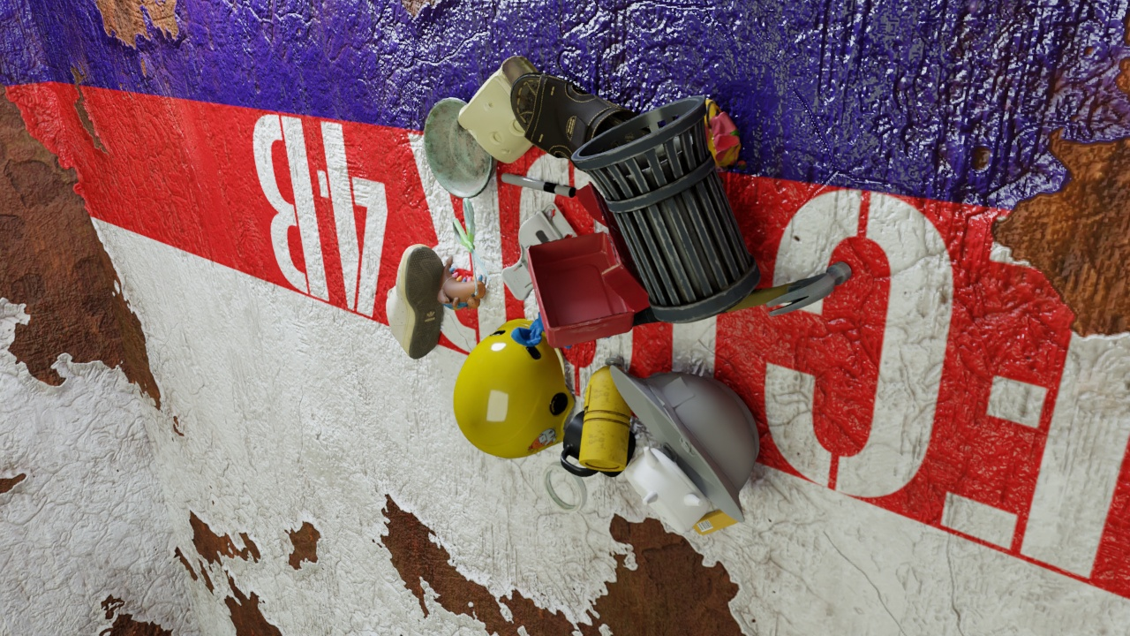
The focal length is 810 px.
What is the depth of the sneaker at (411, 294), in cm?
148.1
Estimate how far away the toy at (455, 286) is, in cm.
140.6
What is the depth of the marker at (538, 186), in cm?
122.8
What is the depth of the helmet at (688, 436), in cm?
110.5
